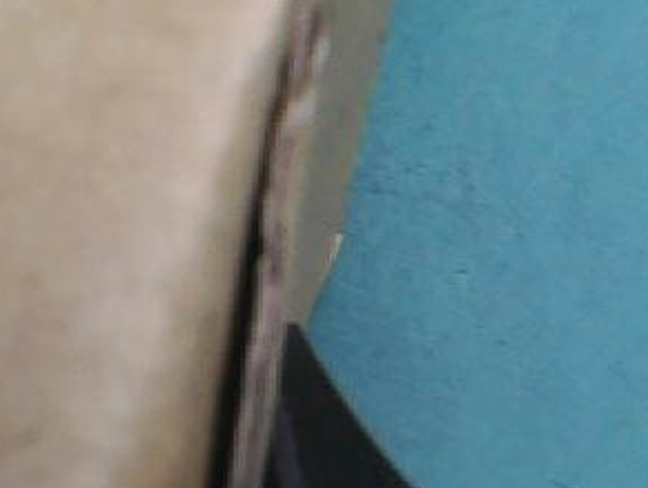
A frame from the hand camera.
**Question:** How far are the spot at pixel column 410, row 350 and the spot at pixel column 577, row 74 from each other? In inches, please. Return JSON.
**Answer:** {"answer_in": 3.1}

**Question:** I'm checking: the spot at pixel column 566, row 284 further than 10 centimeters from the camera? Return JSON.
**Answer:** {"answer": true}

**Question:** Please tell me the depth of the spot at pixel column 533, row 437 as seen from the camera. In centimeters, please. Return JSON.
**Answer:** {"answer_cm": 25.2}

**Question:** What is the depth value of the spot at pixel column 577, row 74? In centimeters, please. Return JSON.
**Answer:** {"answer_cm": 27.4}

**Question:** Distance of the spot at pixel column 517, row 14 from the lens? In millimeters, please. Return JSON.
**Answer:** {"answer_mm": 277}

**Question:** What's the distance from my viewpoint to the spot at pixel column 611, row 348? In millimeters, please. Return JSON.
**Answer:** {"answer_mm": 258}

